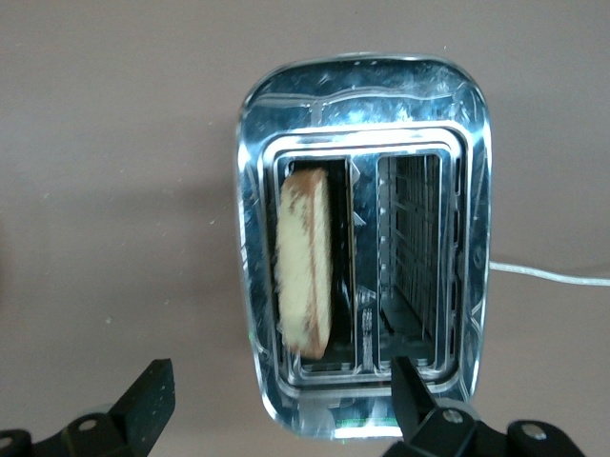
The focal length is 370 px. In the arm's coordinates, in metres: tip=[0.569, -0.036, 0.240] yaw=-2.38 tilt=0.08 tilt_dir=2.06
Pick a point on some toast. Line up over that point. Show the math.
Toast: at (306, 286)
Going straight down, the gripper lands at: (288, 320)
Gap right in the picture ≈ 0.011 m
Gap up in the picture ≈ 0.020 m
Picture right, in the arm's axes = (cos(yaw), sin(yaw)) = (cos(-2.38), sin(-2.38)) = (-0.724, -0.690)
Picture up, in the arm's axes = (-sin(yaw), cos(yaw)) = (0.690, -0.724)
Move = gap right · picture right + gap up · picture up = 0.011 · (-0.724, -0.690) + 0.020 · (0.690, -0.724) = (0.006, -0.022) m
New position = tip + move = (0.569, -0.036) + (0.006, -0.022) = (0.575, -0.058) m
Length of the move = √(0.006² + (-0.022)²) = 0.023 m
Lined up before the move (within 0.02 m)? 0.023 ≥ 0.02, so no
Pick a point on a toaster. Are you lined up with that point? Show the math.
Toaster: at (361, 91)
Going straight down, the gripper lands at: (288, 320)
Gap right in the picture ≈ 0.042 m
Gap up in the picture ≈ 0.125 m
Picture right, in the arm's axes = (cos(yaw), sin(yaw)) = (cos(-2.38), sin(-2.38)) = (-0.724, -0.690)
Picture up, in the arm's axes = (-sin(yaw), cos(yaw)) = (0.690, -0.724)
Move = gap right · picture right + gap up · picture up = 0.042 · (-0.724, -0.690) + 0.125 · (0.690, -0.724) = (0.056, -0.119) m
New position = tip + move = (0.569, -0.036) + (0.056, -0.119) = (0.625, -0.155) m
Length of the move = √(0.056² + (-0.119)²) = 0.132 m
Lined up (within 0.02 m)? 0.132 ≥ 0.02, so no
